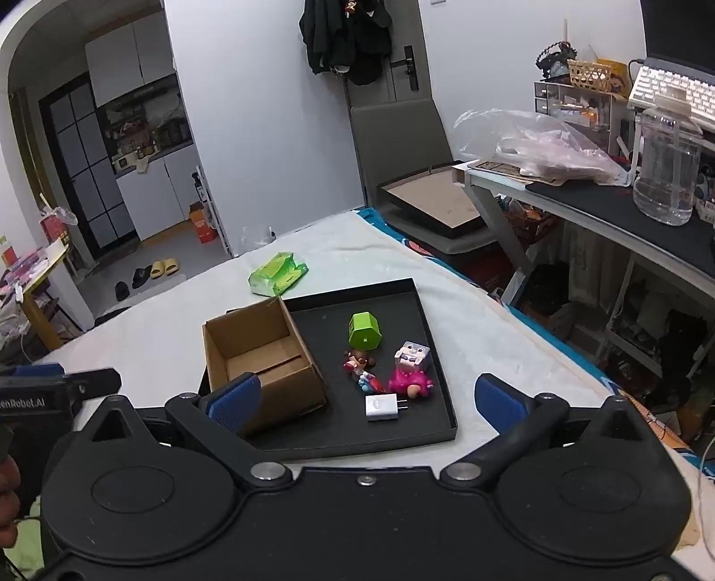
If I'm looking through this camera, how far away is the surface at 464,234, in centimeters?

Around 89.2 cm.

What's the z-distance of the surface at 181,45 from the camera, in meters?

Around 1.140 m.

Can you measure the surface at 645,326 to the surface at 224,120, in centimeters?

Around 199.7 cm.

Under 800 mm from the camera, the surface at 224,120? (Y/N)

N.

